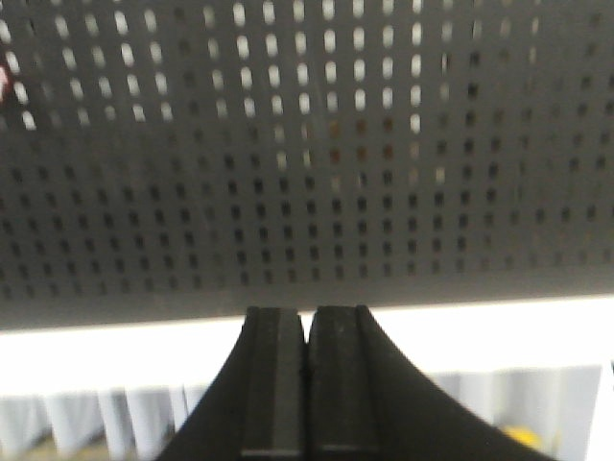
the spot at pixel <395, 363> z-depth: 9 cm
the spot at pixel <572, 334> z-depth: 31 cm
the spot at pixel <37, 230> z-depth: 31 cm
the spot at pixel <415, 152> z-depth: 29 cm
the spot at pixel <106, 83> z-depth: 27 cm
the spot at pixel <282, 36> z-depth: 27 cm
